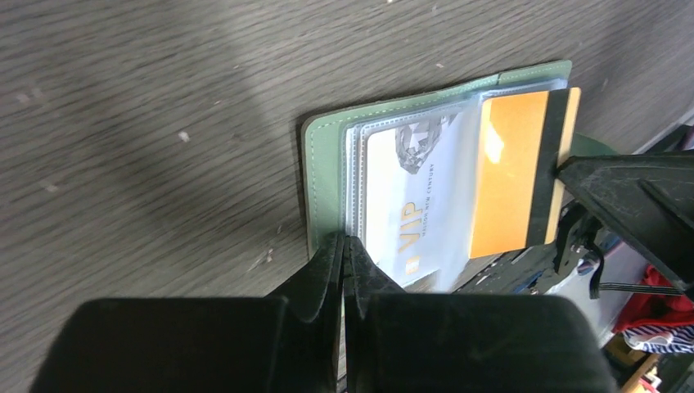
Pixel (76, 79) appears at a camera distance of 8.2 cm.
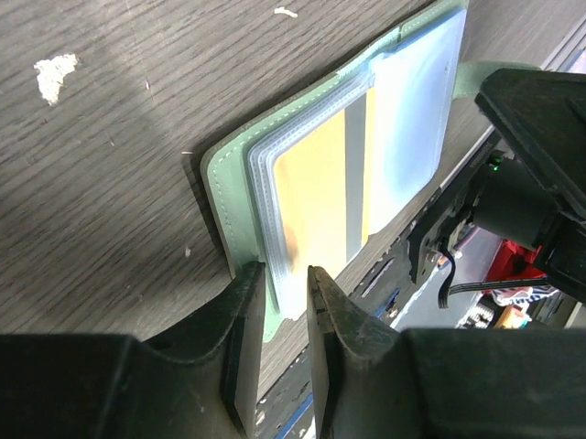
Pixel (137, 221) appears at a camera distance of 10.5 cm.
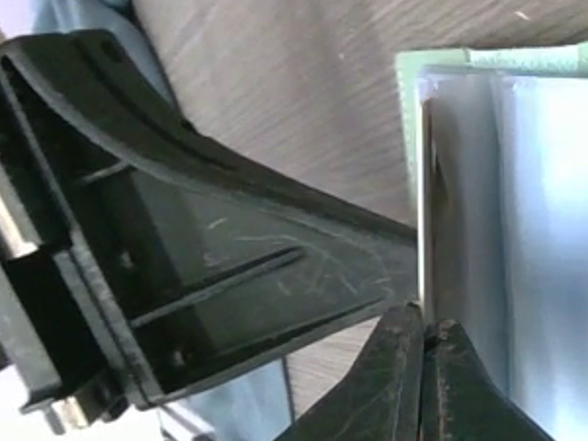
Pixel (546, 344) appears at a camera distance of 14.1 cm.
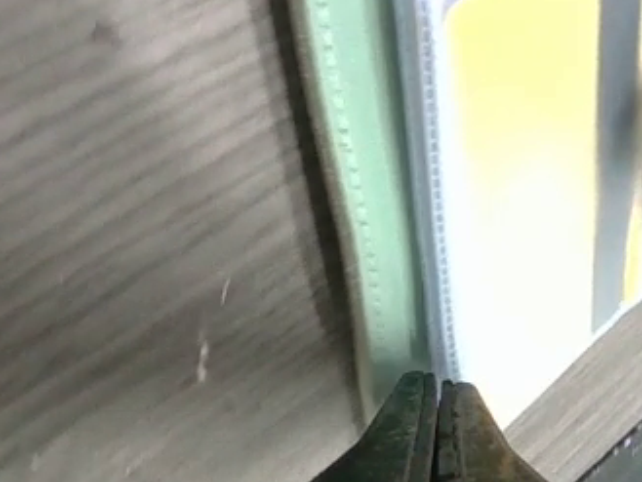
Pixel (219, 309) appears at a camera distance of 12.6 cm.
